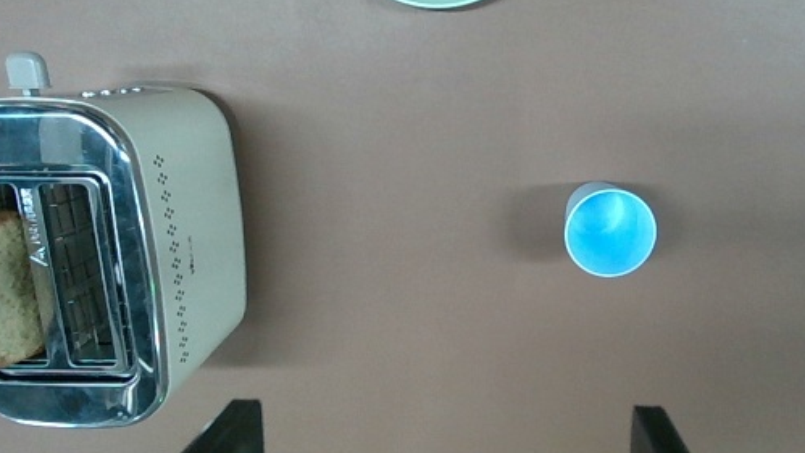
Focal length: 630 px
- Does the toaster sit sideways between the light-blue cup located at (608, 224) and the image's left edge?
= yes
- Of the toaster and the light-blue cup, how many sit further left in the photo than the light-blue cup: one or none?
= one
